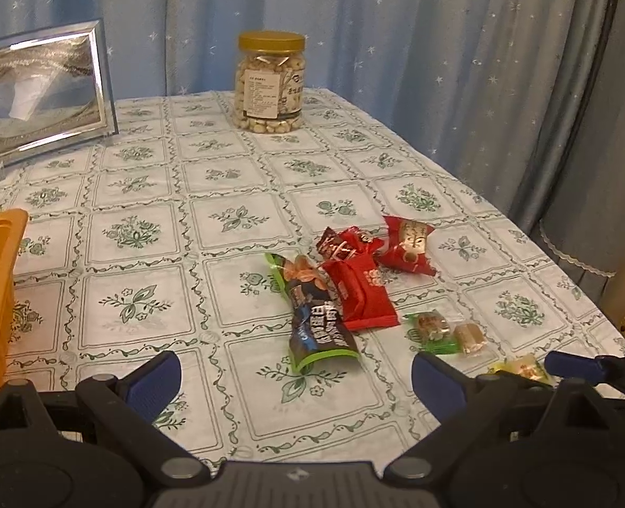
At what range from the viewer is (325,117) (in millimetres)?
612

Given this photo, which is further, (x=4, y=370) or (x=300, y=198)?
(x=300, y=198)

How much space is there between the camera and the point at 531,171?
1.201 metres

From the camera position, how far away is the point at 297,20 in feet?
2.269

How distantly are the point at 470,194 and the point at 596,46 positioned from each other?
39.52 inches

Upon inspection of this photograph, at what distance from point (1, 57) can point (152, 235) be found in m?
0.339

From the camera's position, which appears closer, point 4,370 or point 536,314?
point 4,370

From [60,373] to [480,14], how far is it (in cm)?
113.2

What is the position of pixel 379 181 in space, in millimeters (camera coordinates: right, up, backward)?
(77, 83, -442)

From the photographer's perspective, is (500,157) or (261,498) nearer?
(261,498)

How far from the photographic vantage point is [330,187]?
0.424 m

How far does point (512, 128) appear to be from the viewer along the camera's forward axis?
1.118 metres

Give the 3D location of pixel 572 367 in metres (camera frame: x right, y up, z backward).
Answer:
(0.190, -0.081, -0.230)

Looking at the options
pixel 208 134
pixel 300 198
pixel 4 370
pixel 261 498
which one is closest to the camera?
pixel 261 498

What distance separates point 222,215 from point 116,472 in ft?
1.059

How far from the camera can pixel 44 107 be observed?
0.395 meters

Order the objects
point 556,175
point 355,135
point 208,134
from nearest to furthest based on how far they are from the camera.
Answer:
point 208,134 < point 355,135 < point 556,175

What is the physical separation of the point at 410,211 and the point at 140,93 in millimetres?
554

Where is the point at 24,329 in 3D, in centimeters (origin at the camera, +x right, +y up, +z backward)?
(-21.0, -5.4, -22.5)

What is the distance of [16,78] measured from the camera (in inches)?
13.91

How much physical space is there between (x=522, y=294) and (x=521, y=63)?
1.024 metres

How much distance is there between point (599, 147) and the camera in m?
0.935

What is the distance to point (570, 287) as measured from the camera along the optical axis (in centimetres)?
34.3
